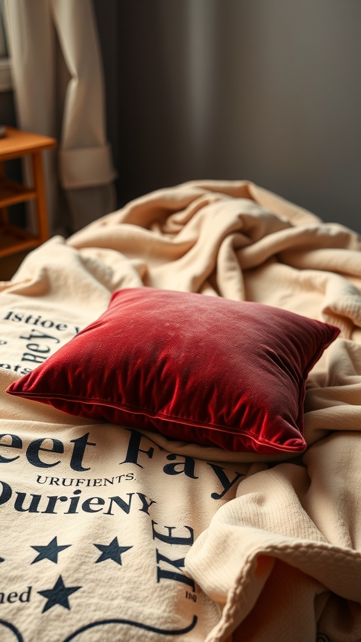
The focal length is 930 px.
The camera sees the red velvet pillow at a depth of 140cm.
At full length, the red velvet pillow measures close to 45cm.
